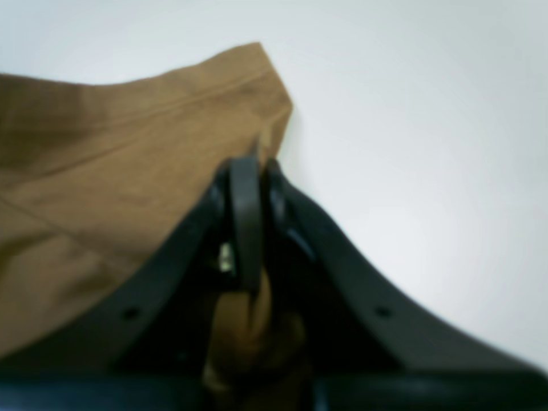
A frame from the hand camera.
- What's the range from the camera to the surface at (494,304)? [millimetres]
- Roughly 103 mm.
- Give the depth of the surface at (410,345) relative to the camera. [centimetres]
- Depth: 5.1 cm.
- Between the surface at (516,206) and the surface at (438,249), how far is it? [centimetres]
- Around 3.1 cm, point to point.
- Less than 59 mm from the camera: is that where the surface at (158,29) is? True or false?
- false
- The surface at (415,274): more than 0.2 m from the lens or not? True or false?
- false
